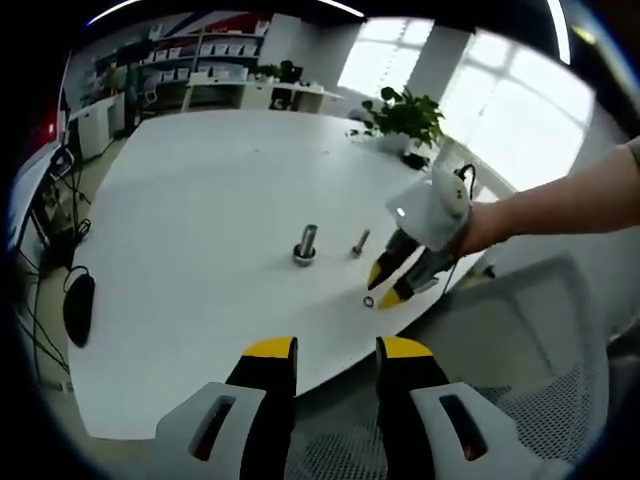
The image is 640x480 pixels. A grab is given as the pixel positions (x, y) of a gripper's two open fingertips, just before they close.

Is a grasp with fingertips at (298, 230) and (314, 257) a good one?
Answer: Yes

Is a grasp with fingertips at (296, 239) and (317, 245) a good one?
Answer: Yes

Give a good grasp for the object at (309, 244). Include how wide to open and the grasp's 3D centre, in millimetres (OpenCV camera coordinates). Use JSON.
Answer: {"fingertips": [[292, 239], [320, 245]], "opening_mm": 42, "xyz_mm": [-39, -2, 314]}

